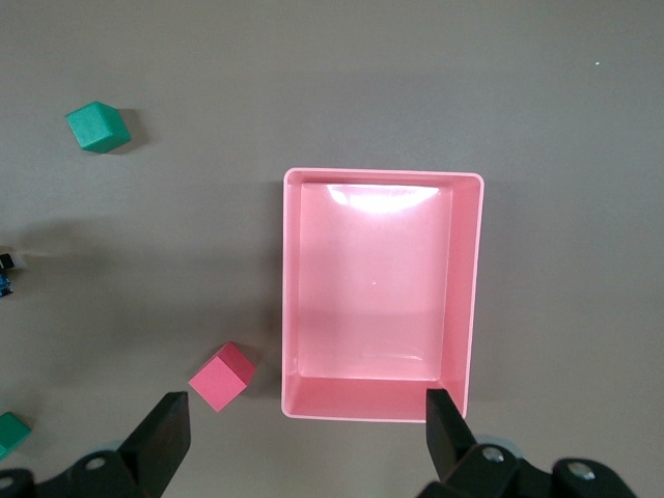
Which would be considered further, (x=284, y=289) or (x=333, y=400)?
(x=333, y=400)

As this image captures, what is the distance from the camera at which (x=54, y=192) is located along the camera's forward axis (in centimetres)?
59.0

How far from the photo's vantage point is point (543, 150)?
0.563 metres

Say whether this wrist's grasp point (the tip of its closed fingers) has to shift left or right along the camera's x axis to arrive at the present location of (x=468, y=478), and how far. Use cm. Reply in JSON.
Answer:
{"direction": "right", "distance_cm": 4.3}

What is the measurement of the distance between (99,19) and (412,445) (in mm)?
779

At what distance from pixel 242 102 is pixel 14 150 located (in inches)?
13.61

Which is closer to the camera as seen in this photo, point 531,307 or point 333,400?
point 333,400

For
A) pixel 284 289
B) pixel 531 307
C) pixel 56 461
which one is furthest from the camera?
pixel 56 461

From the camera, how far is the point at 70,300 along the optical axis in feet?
2.010

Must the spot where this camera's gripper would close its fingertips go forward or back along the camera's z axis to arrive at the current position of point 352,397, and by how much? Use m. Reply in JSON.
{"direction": "forward", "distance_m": 0.401}

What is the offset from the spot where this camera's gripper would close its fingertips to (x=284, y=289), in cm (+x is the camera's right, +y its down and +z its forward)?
(-5.1, -1.1, 33.8)

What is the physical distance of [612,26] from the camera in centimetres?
53.8

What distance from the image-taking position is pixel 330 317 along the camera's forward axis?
60.3 centimetres

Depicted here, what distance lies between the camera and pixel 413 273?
0.589 m

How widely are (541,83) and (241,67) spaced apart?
1.369 ft

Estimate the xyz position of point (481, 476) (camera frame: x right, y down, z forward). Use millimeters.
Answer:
(35, 54, 96)

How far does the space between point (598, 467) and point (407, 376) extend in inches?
21.18

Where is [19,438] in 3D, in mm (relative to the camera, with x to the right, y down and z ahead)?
(-496, 296, 627)

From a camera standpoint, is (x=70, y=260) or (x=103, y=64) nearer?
(x=103, y=64)

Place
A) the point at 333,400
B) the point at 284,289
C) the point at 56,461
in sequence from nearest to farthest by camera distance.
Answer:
the point at 284,289, the point at 333,400, the point at 56,461

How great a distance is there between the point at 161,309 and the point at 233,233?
16.5 cm

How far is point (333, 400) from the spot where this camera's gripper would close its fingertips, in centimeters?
41.8

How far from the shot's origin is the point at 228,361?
22.37 inches

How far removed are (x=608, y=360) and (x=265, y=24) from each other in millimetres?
703

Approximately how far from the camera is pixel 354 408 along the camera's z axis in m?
0.539

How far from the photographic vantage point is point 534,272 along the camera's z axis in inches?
23.12

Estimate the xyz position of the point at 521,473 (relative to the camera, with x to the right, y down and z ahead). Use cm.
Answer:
(4.7, 5.6, 9.9)
